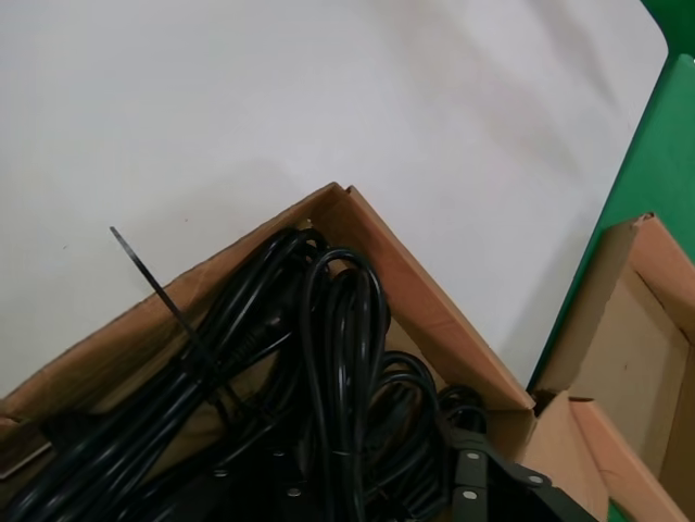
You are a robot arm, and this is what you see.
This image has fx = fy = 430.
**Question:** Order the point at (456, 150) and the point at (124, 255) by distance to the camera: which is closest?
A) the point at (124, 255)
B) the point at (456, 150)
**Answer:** A

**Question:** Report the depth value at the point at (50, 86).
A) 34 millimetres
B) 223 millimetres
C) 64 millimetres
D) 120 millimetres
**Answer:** B

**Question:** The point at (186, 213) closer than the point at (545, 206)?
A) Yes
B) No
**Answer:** A

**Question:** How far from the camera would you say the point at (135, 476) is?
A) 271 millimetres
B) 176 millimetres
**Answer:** B

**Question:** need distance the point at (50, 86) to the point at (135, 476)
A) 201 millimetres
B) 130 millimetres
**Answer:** A

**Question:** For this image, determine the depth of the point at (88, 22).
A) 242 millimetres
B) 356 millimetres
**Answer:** A

